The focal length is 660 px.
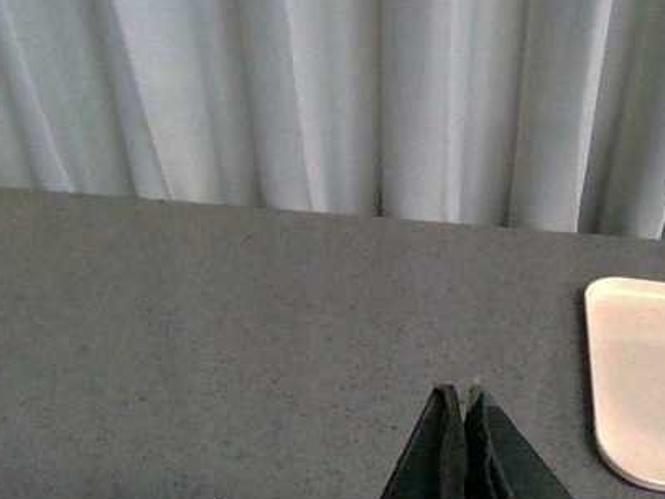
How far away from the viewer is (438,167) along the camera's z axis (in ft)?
2.093

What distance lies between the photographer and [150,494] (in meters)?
0.380

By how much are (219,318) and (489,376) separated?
217 mm

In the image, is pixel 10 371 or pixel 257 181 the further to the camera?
pixel 257 181

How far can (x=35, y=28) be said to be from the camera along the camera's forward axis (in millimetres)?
655

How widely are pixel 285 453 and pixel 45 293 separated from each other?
0.289m

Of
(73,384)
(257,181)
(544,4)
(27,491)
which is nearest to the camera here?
(27,491)

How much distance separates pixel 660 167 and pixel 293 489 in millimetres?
437

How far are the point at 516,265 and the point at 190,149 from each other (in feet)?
1.158

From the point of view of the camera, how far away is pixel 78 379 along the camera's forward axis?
47.5 cm

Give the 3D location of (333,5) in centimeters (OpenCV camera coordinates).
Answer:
(0.2, -22.1, 60.5)

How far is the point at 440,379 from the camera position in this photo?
45.5 cm

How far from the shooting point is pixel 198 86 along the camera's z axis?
673 millimetres

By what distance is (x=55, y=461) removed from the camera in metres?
0.407

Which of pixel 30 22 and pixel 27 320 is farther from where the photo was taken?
pixel 30 22

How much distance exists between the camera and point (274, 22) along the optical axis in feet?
1.933

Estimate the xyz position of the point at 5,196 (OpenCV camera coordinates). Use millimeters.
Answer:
(-359, -58, 764)

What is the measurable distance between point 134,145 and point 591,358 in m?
0.486

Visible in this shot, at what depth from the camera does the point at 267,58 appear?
61.1 cm

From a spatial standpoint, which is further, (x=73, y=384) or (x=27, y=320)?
(x=27, y=320)

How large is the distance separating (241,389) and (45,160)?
40.9cm

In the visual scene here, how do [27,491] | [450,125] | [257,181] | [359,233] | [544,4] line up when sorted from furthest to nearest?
[257,181] > [359,233] > [450,125] > [544,4] > [27,491]

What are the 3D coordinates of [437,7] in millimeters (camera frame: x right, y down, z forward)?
(88, -202, 548)
